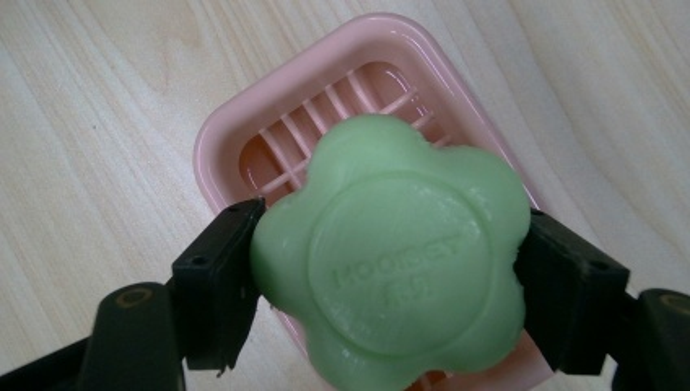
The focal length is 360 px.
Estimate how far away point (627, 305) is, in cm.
6.3
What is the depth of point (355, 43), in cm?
10.6
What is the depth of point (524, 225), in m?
0.07
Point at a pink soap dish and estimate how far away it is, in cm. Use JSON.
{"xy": [376, 69], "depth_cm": 11.4}
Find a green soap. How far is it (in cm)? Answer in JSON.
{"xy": [384, 248], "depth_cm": 6.1}
